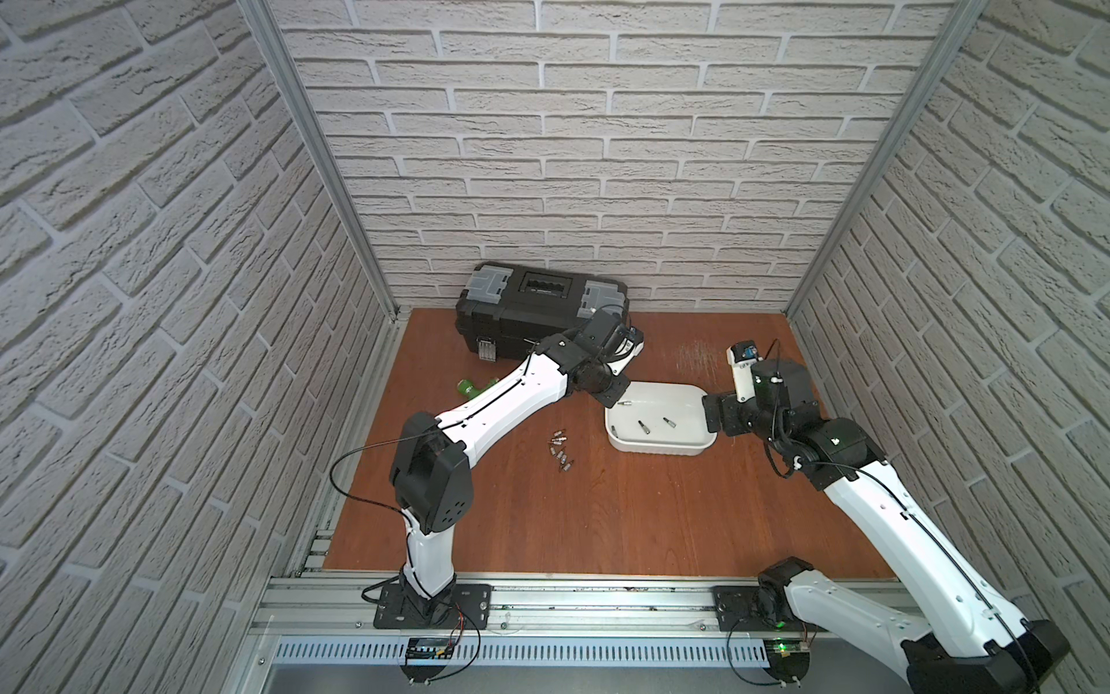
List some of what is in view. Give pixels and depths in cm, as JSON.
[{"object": "aluminium front rail", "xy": [557, 623], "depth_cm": 74.1}]
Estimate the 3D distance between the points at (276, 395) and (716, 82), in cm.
102.0
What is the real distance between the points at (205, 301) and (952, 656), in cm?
100.5
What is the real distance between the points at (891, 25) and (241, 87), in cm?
111.6
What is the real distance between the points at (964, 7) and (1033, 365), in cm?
59.5
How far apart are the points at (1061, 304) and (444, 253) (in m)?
1.153
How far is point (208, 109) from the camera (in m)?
0.622
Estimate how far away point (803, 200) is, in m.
0.998
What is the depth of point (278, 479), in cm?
79.2
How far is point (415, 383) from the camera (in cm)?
106.8
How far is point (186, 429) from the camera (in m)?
0.595
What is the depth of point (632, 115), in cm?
85.1
